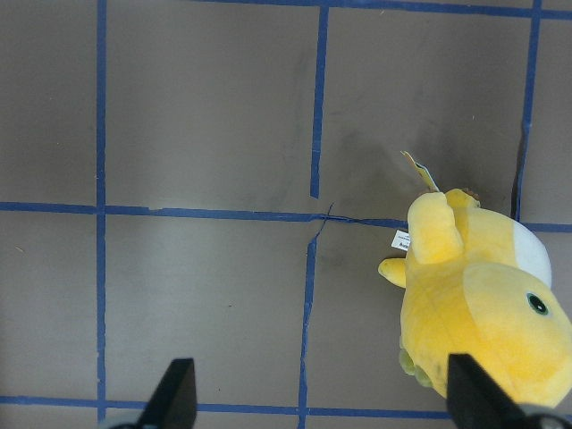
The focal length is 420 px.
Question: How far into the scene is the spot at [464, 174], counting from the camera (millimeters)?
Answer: 475

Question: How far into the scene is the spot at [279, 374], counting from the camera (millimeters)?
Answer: 498

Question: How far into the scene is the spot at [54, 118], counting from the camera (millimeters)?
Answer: 463

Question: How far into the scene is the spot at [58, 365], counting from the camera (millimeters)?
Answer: 494

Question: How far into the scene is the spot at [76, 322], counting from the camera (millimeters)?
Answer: 489

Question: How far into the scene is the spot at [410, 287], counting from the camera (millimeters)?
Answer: 339

